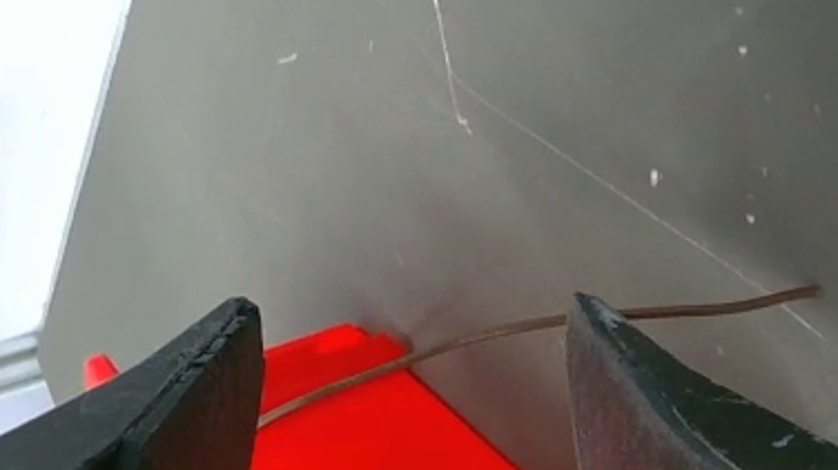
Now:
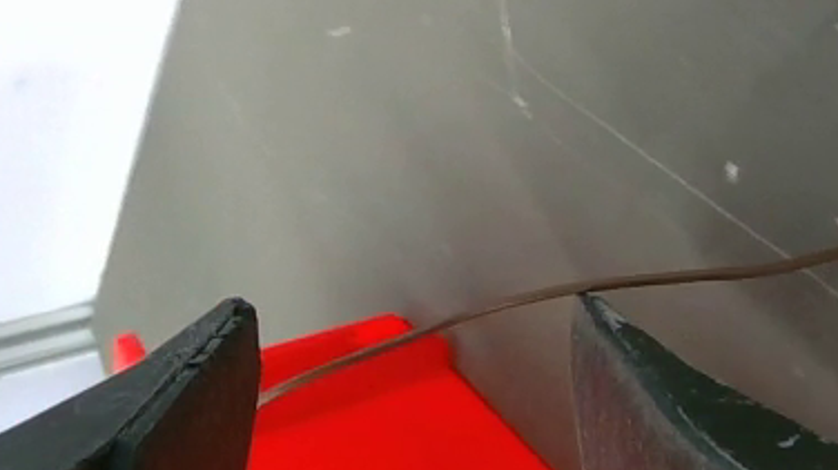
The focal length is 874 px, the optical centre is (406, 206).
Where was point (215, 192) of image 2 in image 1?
[165, 216]
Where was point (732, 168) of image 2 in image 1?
[655, 174]
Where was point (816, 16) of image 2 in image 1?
[720, 39]
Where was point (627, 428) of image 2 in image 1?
on the gripper
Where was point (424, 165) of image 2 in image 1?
[373, 183]
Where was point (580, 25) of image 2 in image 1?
[514, 50]
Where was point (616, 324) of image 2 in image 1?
on the gripper
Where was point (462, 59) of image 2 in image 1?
[406, 82]
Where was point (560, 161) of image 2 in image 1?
[501, 174]
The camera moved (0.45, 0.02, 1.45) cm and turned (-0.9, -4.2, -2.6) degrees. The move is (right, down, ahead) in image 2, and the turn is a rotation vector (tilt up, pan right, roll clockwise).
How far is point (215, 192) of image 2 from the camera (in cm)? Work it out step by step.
In image 1: (165, 216)
Lens distortion: small
Corrected for the turn = (165, 216) rotated by (0.9, 4.2, 2.6) degrees = (233, 193)
Shift in x = 233 − 215 = 18 px
Pixels from centre = 233 − 406 = -173 px
Depth = (focal length × move right − pixels from centre × move ahead) / shift = (874 × 0.45 − (-173) × 1.45) / 18 = (393.3 − (-250.85)) / 18 = 644.15 / 18 = 35.8 cm
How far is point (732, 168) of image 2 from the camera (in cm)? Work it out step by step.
In image 1: (655, 174)
Lens distortion: small
Corrected for the turn = (655, 174) rotated by (0.9, 4.2, 2.6) degrees = (728, 172)
Shift in x = 728 − 732 = -4 px, too small to triangulate
Depth ≈ 14.6 cm
